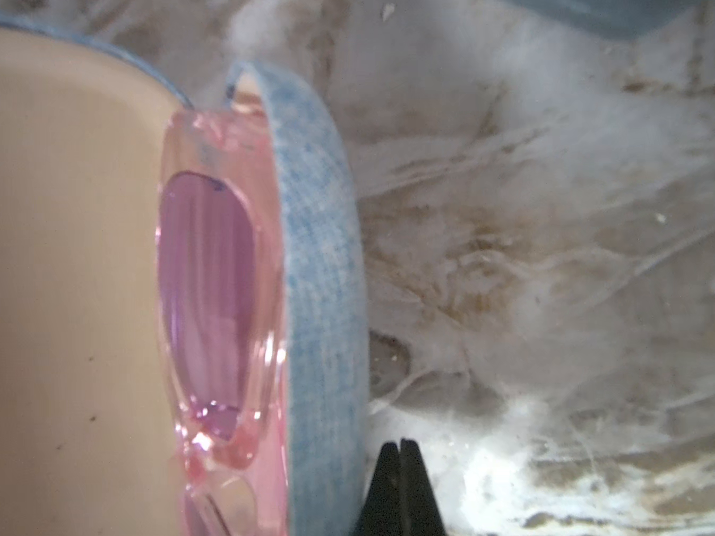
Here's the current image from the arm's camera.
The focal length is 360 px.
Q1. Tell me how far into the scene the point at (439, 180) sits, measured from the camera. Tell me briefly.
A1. Somewhere near 0.086 meters.

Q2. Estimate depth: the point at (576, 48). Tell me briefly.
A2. Depth: 0.069 meters.

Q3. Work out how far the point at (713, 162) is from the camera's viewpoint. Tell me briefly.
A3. 0.067 meters from the camera.

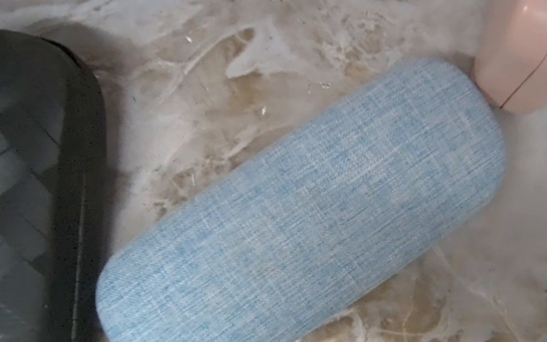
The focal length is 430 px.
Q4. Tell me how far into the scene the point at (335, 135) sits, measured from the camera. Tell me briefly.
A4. Somewhere near 0.152 meters.

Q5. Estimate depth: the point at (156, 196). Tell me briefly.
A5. Depth: 0.197 meters.

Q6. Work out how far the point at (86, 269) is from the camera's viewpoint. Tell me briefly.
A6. 0.179 meters from the camera.

